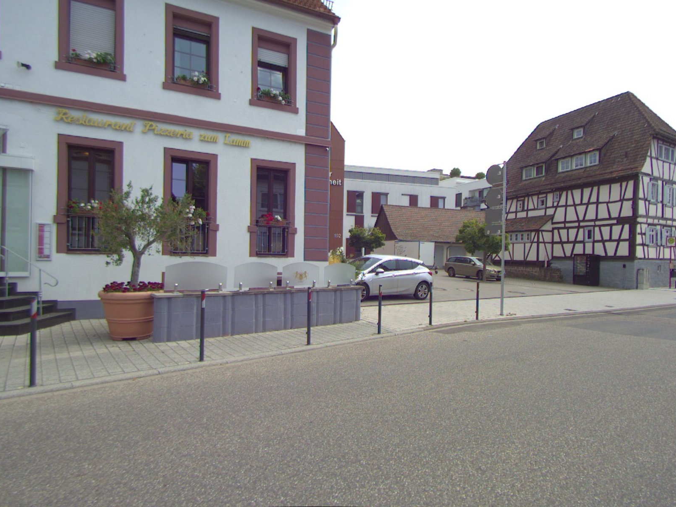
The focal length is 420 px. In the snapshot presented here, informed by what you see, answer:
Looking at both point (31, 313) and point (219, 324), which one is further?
point (219, 324)

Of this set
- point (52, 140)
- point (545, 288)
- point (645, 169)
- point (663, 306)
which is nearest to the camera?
point (52, 140)

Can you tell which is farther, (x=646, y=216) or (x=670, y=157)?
(x=670, y=157)

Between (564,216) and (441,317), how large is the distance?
22.9 metres

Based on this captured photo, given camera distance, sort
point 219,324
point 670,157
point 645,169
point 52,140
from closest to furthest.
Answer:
point 219,324 < point 52,140 < point 645,169 < point 670,157

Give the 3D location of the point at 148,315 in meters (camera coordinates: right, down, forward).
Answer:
(-3.44, 1.08, 7.38)

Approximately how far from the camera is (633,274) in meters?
25.3

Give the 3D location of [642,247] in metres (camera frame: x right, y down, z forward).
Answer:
(18.28, -0.31, 25.91)

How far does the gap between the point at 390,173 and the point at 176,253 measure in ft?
164

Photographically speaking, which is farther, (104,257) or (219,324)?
(104,257)

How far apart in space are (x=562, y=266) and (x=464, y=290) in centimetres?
1600

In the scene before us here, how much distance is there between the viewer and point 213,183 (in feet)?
33.8

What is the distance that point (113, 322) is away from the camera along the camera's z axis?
279 inches

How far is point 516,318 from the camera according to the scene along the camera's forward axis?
11.0 m

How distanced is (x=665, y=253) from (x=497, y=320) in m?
22.5

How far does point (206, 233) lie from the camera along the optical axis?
10.2 metres

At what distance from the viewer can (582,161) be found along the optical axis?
28.6 meters

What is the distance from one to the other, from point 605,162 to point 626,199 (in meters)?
3.15

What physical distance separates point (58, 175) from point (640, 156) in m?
29.3

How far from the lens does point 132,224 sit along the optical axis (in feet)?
24.4

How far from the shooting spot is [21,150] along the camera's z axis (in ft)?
27.0

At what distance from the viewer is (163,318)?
7.12m

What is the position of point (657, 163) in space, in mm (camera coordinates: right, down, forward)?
(19823, -5355, 26860)
